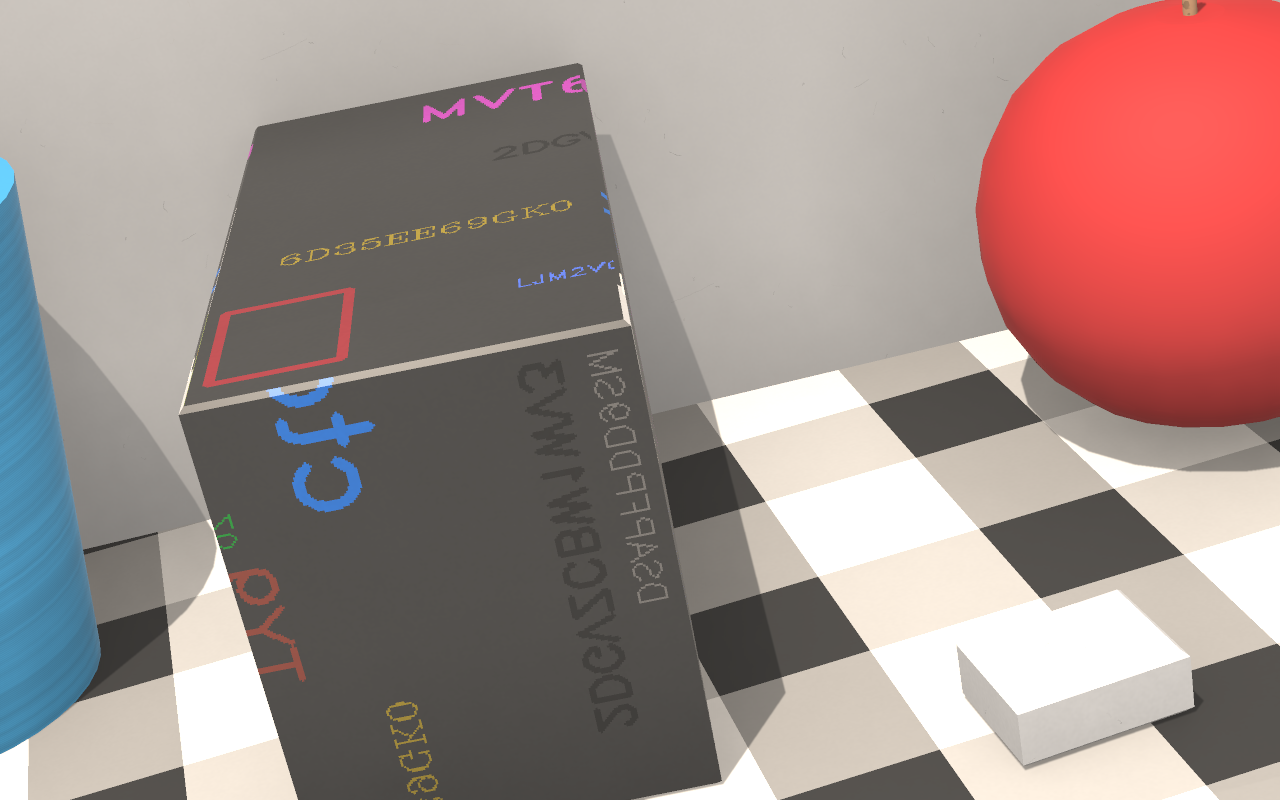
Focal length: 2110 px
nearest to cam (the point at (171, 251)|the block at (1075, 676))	block at (1075, 676)
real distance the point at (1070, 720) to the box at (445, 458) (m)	0.10
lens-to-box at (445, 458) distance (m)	0.29
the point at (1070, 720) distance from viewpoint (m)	0.31
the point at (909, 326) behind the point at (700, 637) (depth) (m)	0.08
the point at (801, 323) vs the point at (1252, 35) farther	point at (801, 323)
